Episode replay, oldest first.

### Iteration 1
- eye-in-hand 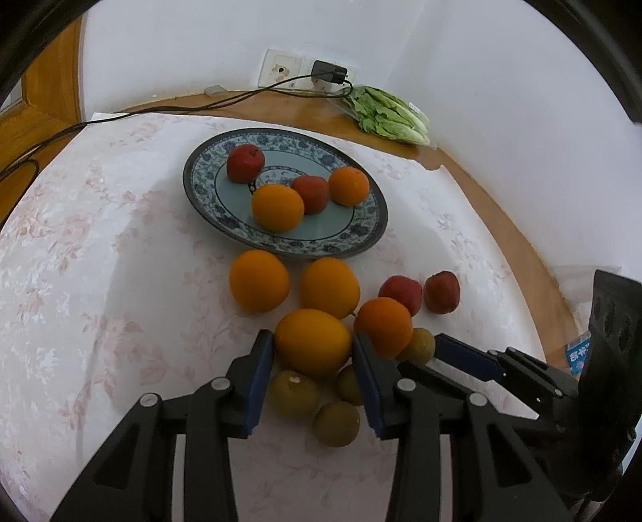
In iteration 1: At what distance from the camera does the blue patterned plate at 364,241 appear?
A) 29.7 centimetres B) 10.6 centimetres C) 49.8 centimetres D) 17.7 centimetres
D

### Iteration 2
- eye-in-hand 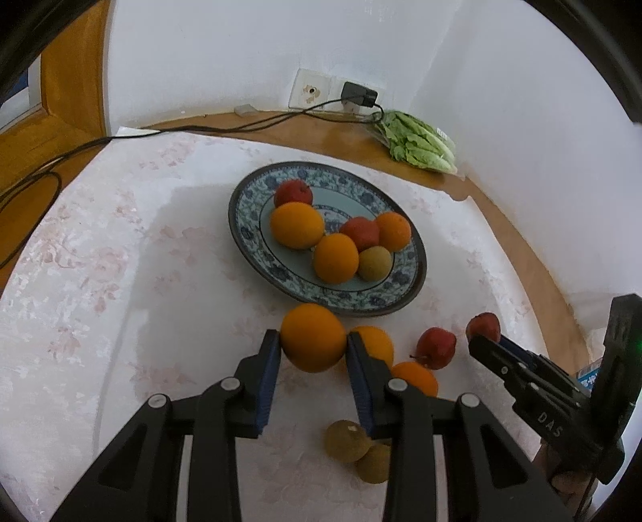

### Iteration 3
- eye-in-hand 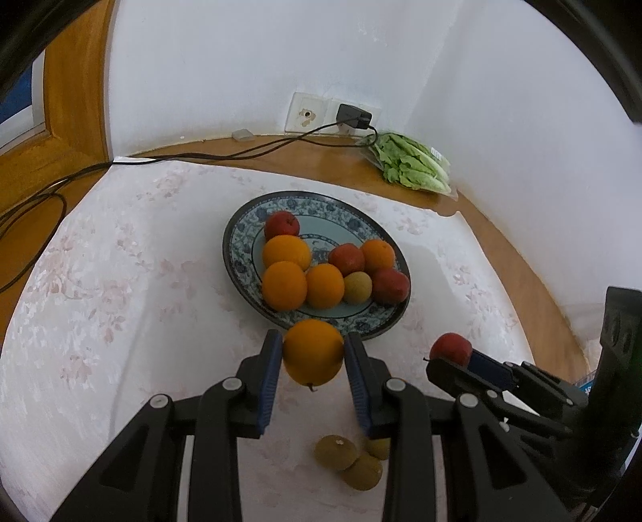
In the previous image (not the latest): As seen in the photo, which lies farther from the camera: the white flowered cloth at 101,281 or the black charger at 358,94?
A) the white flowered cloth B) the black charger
B
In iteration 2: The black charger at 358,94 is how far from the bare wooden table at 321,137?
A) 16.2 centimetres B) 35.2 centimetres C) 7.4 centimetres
A
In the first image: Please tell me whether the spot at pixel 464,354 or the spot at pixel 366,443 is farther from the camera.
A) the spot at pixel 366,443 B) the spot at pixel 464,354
B
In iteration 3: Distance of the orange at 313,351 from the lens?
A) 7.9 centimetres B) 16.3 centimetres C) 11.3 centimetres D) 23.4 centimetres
C
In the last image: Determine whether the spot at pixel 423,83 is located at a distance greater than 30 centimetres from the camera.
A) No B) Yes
B
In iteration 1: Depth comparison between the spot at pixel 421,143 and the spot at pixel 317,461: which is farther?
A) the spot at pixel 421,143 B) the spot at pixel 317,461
A
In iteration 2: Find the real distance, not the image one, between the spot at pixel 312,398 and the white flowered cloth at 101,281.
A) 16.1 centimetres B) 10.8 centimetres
A
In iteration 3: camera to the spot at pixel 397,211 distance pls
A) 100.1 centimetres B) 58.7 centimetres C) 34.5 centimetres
C
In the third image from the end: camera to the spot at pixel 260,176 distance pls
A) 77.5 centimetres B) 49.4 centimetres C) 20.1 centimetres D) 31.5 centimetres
C
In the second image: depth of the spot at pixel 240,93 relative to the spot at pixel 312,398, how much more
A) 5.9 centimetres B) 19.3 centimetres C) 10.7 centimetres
B
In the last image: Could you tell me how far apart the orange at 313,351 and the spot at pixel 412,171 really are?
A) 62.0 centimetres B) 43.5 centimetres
B
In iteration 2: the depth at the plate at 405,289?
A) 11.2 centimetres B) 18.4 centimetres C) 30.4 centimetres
B
